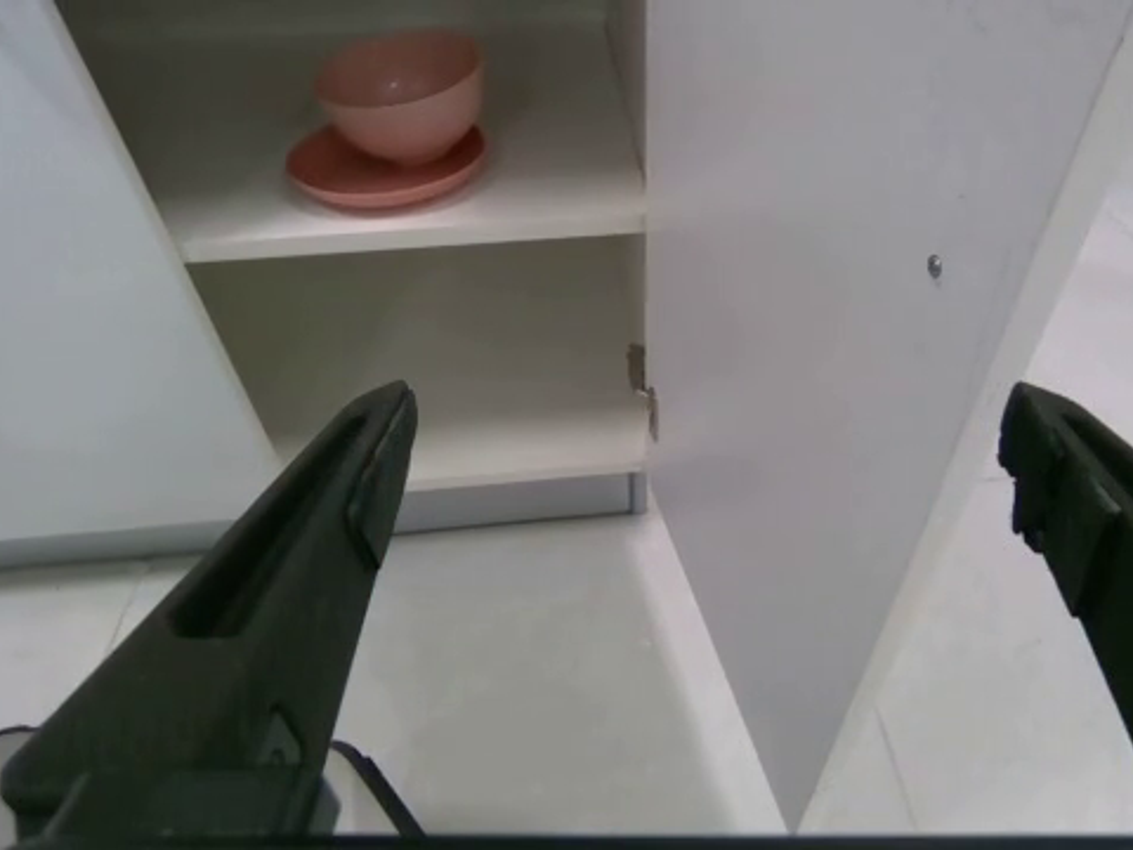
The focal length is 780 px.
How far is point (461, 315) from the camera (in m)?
0.99
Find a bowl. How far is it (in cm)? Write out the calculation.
Position in the image: (393, 62)
Edge pixels: (317, 97), (480, 97)
Size in the image = 480 − 317 = 163 px
Actual size ≈ 13.7 cm
Depth = focal length × actual size ÷ size in the image = 780 × 13.7 ÷ 163 = 65.6 cm
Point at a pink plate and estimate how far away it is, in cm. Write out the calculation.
Position in the image: (341, 175)
Edge pixels: (286, 168), (477, 168)
Size in the image = 477 − 286 = 191 px
Actual size ≈ 16.6 cm
Depth = focal length × actual size ÷ size in the image = 780 × 16.6 ÷ 191 = 67.8 cm
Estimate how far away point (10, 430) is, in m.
0.69
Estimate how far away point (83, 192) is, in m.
0.55
